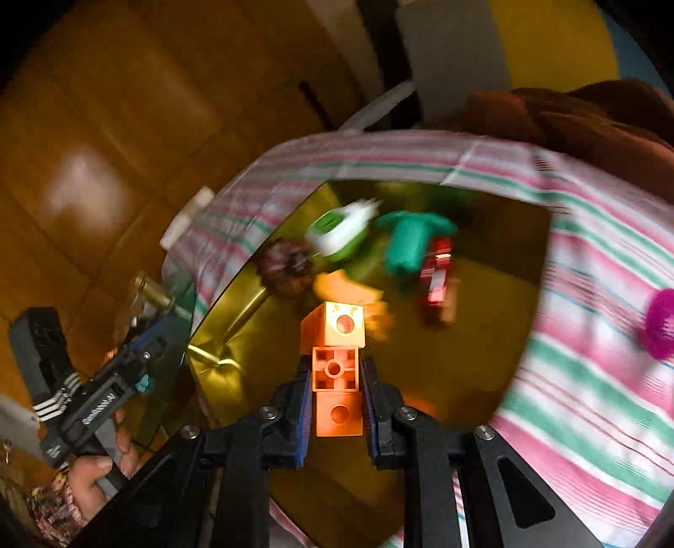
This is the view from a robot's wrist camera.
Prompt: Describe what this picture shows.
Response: A gripper holds a stack of orange blocks over a shiny gold tray of small objects on a striped cloth, with a hand and another gripper at the left.

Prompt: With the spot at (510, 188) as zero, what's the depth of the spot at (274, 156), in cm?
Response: 45.6 centimetres

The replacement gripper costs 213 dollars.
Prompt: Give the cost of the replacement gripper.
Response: The replacement gripper costs 213 dollars.

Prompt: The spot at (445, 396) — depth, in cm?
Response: 16.3 centimetres

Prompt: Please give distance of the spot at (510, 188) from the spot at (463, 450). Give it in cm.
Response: 28.9 centimetres

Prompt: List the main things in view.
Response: Gripper jaws, orange blocks, gold tray, small colourful objects, striped cloth, hand

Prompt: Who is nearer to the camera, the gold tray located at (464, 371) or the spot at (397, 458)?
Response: the spot at (397, 458)

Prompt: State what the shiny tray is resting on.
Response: A striped cloth

